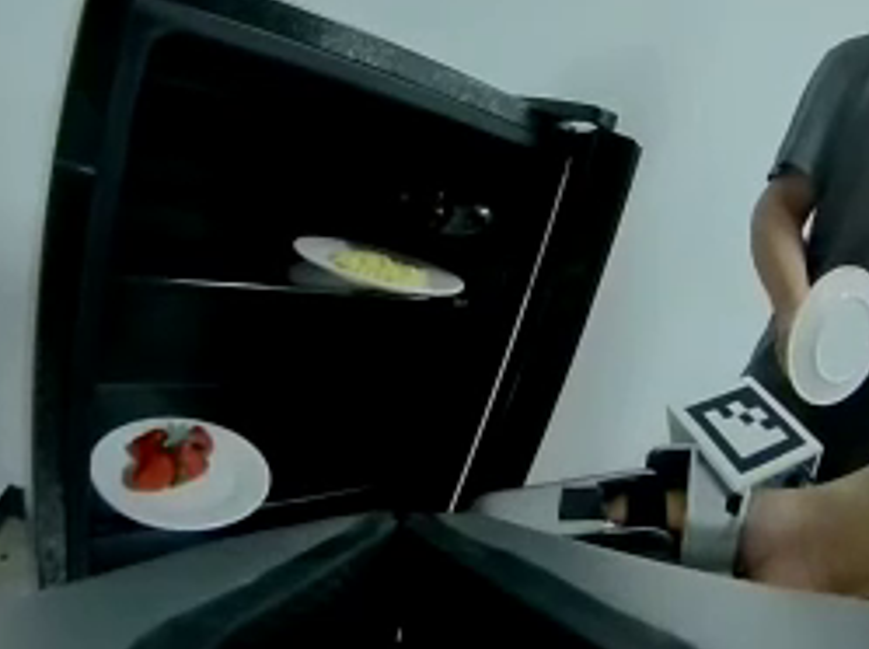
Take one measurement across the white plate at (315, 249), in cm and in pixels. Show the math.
Actual size ~ 14.3 cm
Edge pixels: (299, 252), (462, 290)
Size in the image = sqrt((462 - 299)**2 + (290 - 252)**2) = 167 px
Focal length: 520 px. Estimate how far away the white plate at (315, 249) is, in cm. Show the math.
Depth = focal length * actual size / size in the image = 520 * 14.3 / 167 = 44.5 cm
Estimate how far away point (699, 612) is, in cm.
6.2
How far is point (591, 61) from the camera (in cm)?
106.9
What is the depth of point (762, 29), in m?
1.12
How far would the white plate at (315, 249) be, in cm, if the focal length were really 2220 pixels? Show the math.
Depth = focal length * actual size / size in the image = 2220 * 14.3 / 167 = 190.1 cm
